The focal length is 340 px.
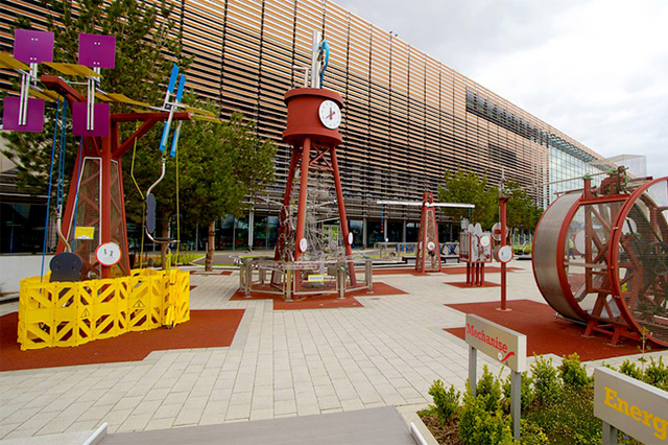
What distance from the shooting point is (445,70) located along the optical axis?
47.7 metres

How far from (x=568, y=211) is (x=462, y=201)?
2861 cm

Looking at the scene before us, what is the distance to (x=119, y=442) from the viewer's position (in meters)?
3.64

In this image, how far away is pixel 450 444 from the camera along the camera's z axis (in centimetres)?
357

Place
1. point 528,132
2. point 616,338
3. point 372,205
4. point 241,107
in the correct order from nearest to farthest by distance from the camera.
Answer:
point 616,338 → point 241,107 → point 372,205 → point 528,132

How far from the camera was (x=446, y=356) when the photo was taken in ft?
21.1

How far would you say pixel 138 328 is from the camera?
26.3ft

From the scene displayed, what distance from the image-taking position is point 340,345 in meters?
7.14

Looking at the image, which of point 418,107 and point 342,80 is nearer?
point 342,80

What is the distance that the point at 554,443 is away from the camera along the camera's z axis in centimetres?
356

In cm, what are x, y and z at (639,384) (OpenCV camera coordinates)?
(219, 116, 246)

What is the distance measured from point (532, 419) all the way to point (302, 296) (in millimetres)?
9586

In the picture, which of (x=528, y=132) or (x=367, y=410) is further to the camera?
(x=528, y=132)

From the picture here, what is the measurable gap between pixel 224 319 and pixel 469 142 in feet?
159

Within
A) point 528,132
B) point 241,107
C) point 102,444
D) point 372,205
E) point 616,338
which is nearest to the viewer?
point 102,444

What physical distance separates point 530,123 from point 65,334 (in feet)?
243

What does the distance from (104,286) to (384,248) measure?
2855 cm

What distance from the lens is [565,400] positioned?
431 centimetres

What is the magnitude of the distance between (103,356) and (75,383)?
1.18 metres

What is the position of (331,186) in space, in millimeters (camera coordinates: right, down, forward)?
(-109, -1500, 14336)

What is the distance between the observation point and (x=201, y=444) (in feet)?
11.8

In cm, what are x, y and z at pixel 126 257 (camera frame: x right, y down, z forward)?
(-541, 91, 898)

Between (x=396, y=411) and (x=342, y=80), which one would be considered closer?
(x=396, y=411)
